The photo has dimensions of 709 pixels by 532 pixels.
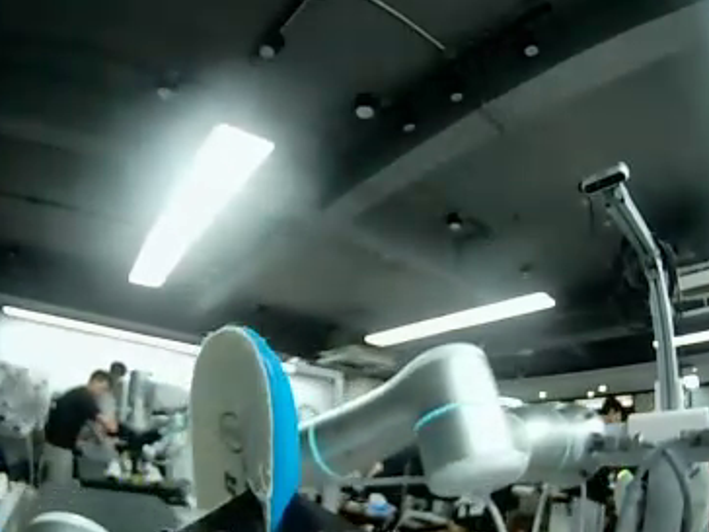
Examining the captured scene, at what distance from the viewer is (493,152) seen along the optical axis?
2873mm

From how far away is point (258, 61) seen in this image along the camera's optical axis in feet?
7.327

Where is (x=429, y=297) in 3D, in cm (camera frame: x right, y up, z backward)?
(94.1, -36.4, -510.3)

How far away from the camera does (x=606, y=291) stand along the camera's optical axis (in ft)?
15.327

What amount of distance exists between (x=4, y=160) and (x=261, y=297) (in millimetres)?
3509

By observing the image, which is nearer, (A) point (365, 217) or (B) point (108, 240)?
(A) point (365, 217)

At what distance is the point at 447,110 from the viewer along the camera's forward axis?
2.225 metres

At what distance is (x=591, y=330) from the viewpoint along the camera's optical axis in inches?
191.84

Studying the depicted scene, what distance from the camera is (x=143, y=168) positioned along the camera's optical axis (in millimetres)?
3042

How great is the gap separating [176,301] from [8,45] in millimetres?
4260

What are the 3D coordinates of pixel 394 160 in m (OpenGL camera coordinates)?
(0.265, 0.662, -2.535)

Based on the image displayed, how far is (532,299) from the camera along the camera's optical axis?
11.811 ft

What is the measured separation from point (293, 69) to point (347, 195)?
0.980m

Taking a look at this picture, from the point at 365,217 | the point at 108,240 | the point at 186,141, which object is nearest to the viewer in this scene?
the point at 186,141

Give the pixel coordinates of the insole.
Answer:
(250, 419)

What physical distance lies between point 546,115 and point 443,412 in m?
2.625

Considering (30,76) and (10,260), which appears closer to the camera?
(30,76)

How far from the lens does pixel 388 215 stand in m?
3.748
